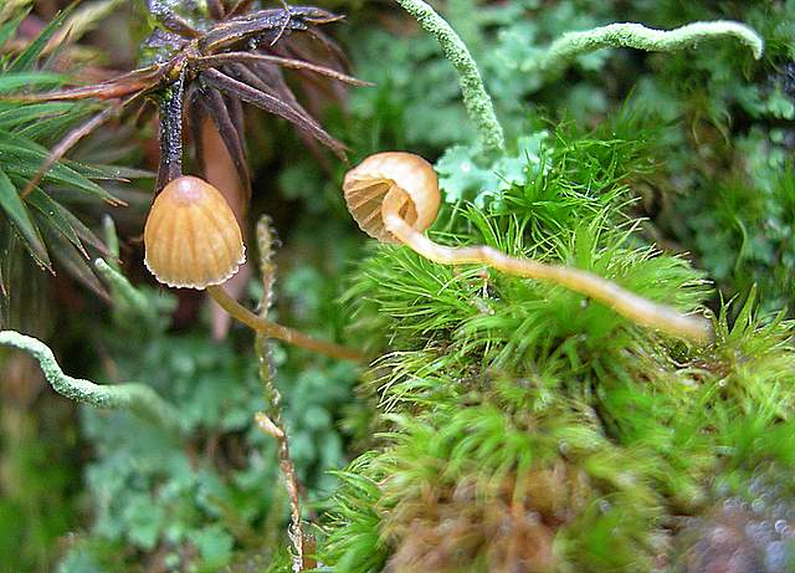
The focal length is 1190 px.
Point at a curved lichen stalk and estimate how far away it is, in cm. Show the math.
Location: (644, 40)
Edge pixels: (537, 60), (755, 32)
Size in the image = √((755 − 537)² + (60 − 32)²) = 220 px
True size ≈ 2.1 cm
Distance from the camera = focal length × true size / size in the image = 1190 × 2.1 / 220 = 11.4 cm
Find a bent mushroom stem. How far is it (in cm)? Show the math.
Location: (545, 272)
Edge pixels: (381, 215), (712, 334)
Size in the image = √((712 − 381)² + (334 − 215)²) = 352 px
True size ≈ 2.9 cm
Distance from the camera = focal length × true size / size in the image = 1190 × 2.9 / 352 = 9.8 cm
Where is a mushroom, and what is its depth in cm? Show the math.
Location: (415, 206)
Edge pixels: (345, 179), (708, 341)
Size in the image = √((708 − 345)² + (341 − 179)²) = 398 px
True size ≈ 3.6 cm
Distance from the camera = focal length × true size / size in the image = 1190 × 3.6 / 398 = 10.8 cm
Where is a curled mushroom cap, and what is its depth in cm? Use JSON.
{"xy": [191, 235], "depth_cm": 10.3}
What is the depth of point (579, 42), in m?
0.115
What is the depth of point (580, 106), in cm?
12.8
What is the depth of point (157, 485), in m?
0.130
